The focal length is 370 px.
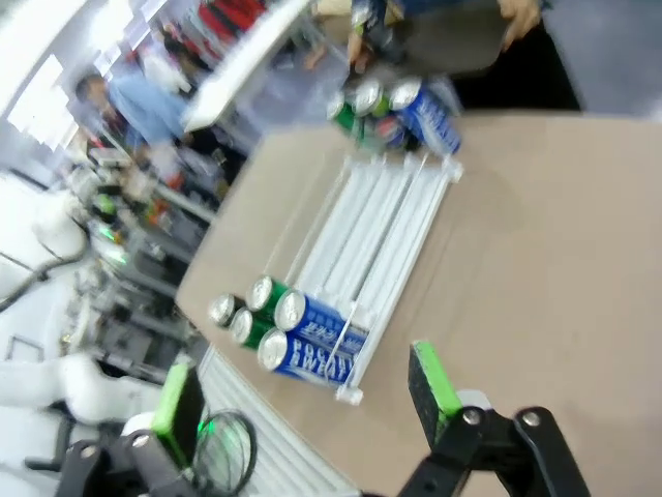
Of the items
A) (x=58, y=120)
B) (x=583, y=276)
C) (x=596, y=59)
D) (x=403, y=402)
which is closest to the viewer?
(x=583, y=276)

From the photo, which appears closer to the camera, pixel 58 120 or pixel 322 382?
pixel 322 382

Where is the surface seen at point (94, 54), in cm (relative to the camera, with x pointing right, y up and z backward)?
(-267.8, 228.0, -323.0)

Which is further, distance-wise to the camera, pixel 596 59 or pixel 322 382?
pixel 596 59

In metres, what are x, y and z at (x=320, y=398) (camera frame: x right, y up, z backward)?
(-0.017, -0.212, -0.539)

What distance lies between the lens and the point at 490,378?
38.9 cm

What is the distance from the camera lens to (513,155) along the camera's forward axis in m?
0.49

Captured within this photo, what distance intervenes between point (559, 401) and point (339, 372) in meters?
0.28

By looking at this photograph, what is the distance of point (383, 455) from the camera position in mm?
432

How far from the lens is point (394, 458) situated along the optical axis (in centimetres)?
42.0

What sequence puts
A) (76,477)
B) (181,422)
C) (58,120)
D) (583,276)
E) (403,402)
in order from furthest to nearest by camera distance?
1. (58,120)
2. (403,402)
3. (583,276)
4. (181,422)
5. (76,477)

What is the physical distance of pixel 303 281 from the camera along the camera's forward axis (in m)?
0.67

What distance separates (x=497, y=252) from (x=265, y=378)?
437 millimetres

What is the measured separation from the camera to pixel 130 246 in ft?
7.32

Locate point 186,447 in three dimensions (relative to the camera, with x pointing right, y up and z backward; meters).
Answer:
(-0.045, -0.059, -0.101)

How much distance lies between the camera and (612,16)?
4.397 ft

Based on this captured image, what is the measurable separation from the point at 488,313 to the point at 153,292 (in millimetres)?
2767

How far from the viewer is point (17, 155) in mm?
3148

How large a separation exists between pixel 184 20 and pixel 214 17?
1.271 feet

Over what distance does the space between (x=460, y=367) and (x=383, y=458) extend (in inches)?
6.02

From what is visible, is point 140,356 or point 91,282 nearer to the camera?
point 91,282

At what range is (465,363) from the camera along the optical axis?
0.42 m

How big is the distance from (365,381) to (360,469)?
12.3 cm
